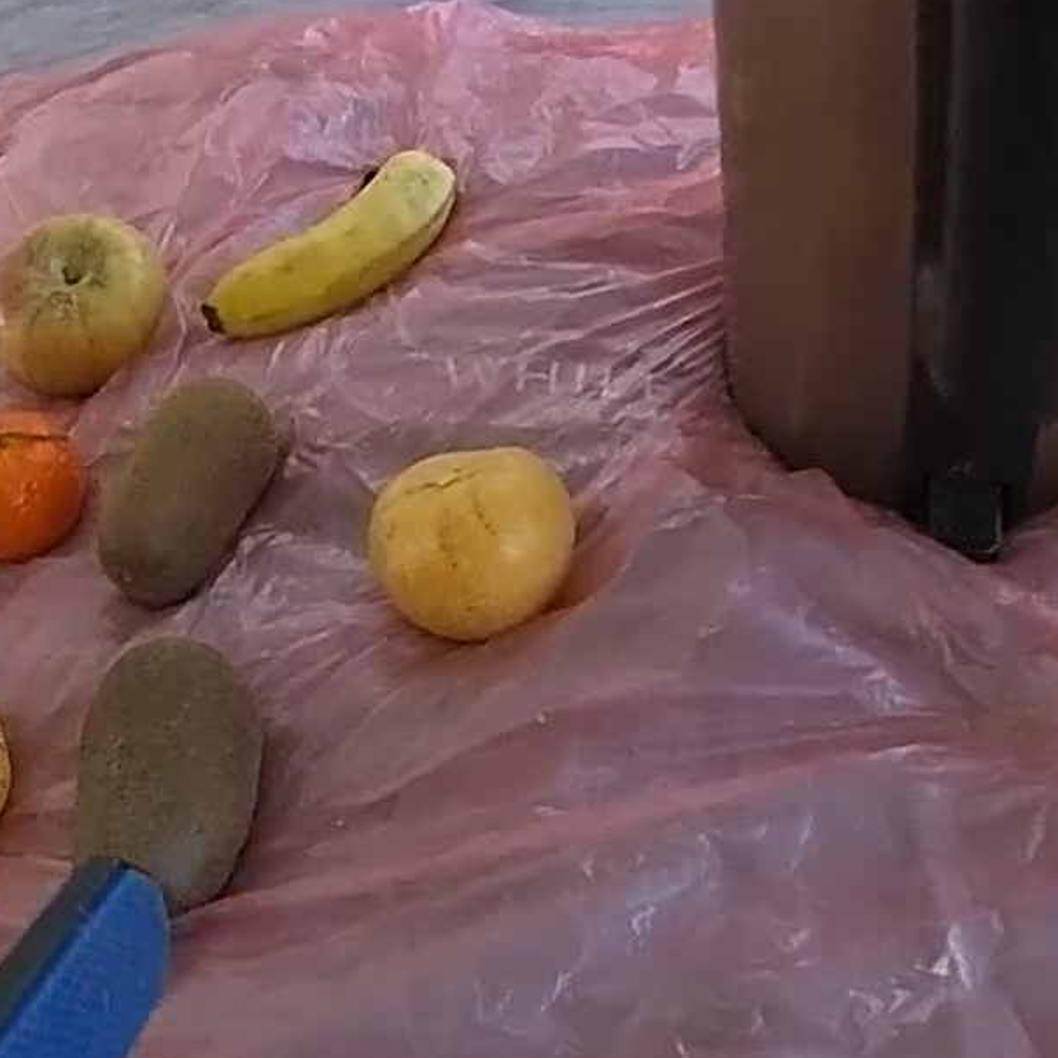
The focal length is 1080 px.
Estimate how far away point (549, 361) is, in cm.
33.3
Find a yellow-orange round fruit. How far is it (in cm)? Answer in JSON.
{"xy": [473, 531], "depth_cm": 24.8}
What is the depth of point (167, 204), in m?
0.412
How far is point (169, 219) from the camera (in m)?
0.403
